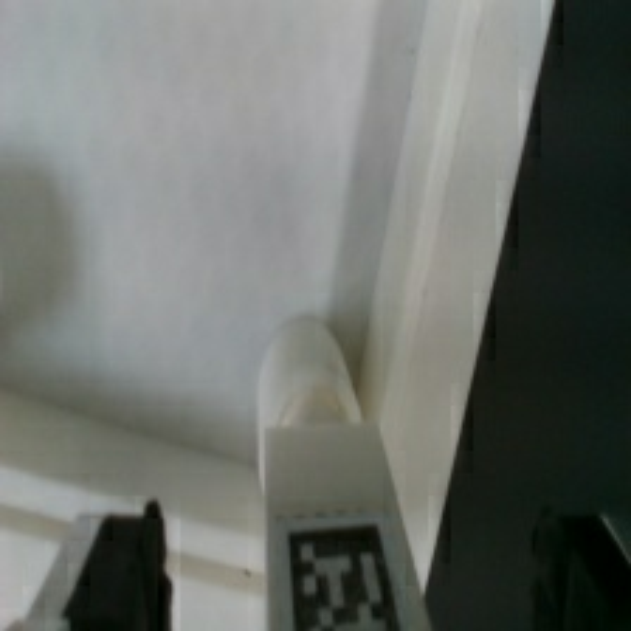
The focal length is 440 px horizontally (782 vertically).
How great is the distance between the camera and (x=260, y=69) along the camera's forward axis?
142 mm

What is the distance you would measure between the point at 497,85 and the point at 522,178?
0.042 meters

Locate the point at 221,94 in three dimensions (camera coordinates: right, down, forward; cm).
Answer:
(-3.1, -3.9, 14.2)

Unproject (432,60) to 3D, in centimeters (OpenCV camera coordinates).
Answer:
(3.4, -4.3, 13.6)

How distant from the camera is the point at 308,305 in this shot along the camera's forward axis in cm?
15.8

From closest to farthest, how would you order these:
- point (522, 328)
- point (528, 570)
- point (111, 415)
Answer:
point (111, 415)
point (522, 328)
point (528, 570)

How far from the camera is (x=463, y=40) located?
4.87 inches

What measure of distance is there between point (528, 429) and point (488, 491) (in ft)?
0.070

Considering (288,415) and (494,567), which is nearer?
(288,415)

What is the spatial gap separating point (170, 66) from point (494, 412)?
13.9cm

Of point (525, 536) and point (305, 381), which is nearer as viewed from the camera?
point (305, 381)

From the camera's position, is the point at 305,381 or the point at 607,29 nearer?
the point at 305,381

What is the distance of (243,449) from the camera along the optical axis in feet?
0.532

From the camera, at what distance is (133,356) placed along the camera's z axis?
0.495 ft

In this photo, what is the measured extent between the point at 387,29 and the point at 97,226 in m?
0.100

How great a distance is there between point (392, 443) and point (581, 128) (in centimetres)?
9.7

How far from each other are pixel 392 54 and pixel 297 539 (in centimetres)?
9.5

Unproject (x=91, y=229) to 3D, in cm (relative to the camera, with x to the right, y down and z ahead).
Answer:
(-7.3, -1.4, 14.2)

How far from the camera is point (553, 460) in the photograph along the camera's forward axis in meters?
0.186

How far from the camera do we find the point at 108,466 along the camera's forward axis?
0.458ft

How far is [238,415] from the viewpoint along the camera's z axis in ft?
0.525

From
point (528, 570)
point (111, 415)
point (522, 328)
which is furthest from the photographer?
point (528, 570)

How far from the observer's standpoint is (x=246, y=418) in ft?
0.527
